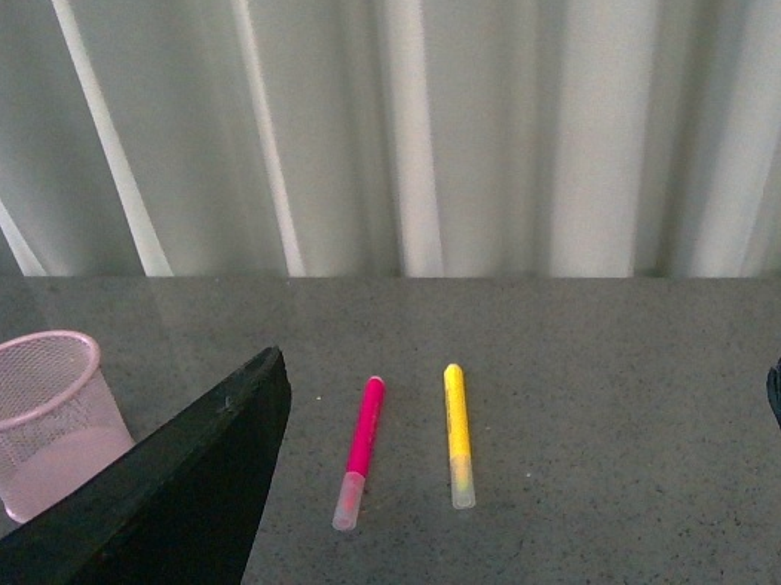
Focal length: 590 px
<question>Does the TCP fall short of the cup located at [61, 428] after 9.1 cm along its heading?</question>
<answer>yes</answer>
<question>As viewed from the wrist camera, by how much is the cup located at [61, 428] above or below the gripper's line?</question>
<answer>down: 21.2 cm</answer>
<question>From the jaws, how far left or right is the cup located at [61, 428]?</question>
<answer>left: 26.0 cm</answer>
